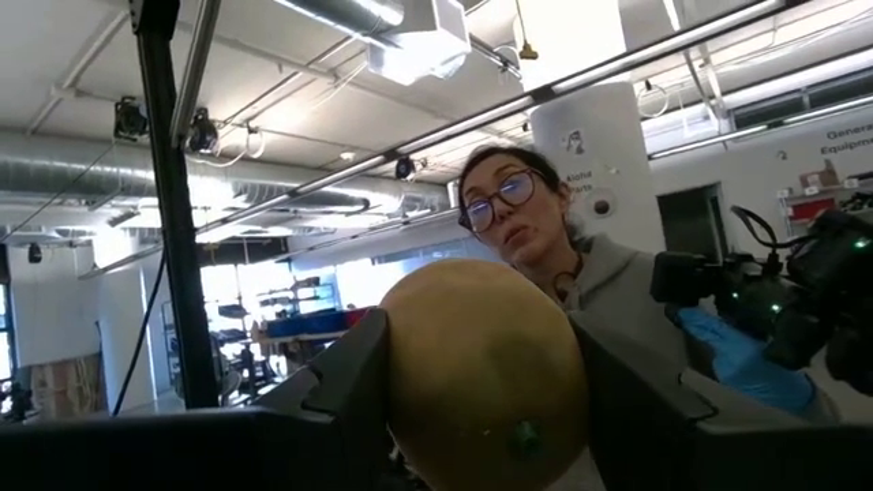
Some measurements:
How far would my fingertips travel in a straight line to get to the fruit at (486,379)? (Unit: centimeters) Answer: around 2.7 centimeters
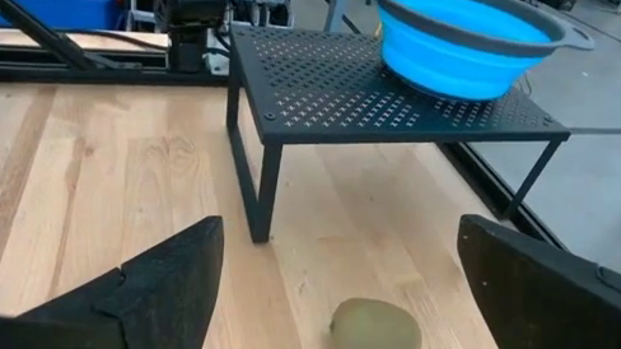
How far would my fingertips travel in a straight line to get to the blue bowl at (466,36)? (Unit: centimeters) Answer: around 29.5 centimeters
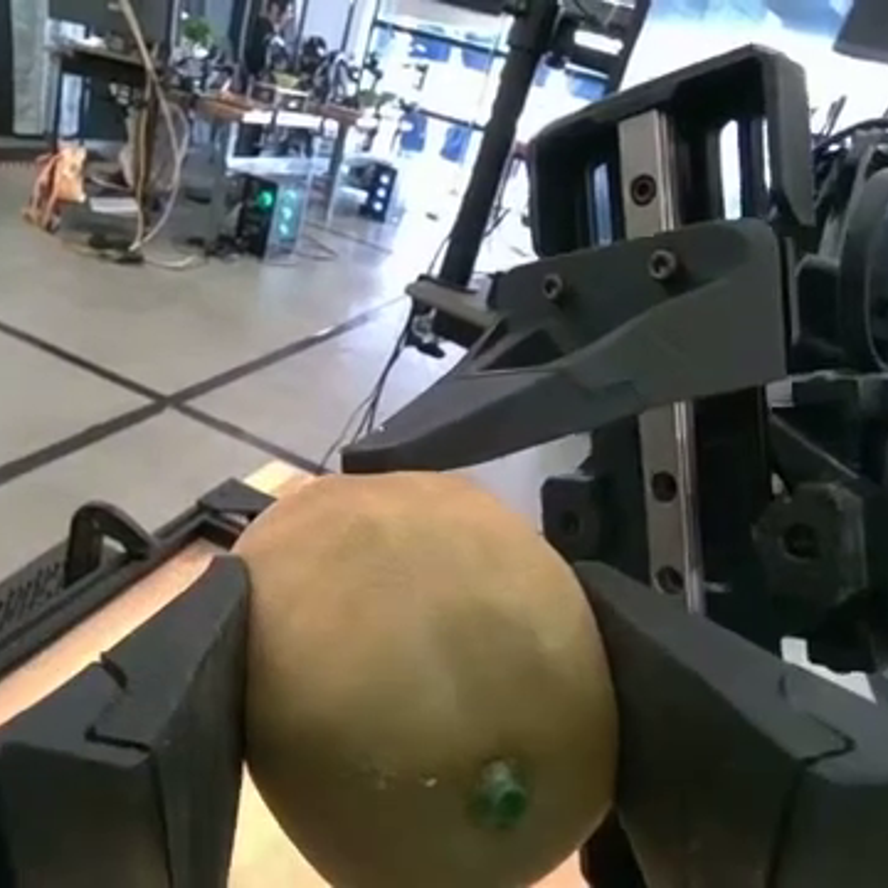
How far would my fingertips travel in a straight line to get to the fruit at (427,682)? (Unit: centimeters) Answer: around 2.7 centimeters
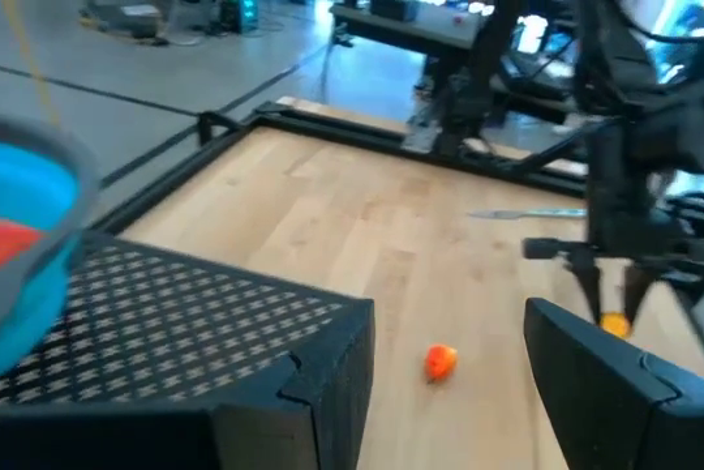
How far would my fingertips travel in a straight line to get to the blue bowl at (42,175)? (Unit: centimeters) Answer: around 26.3 centimeters
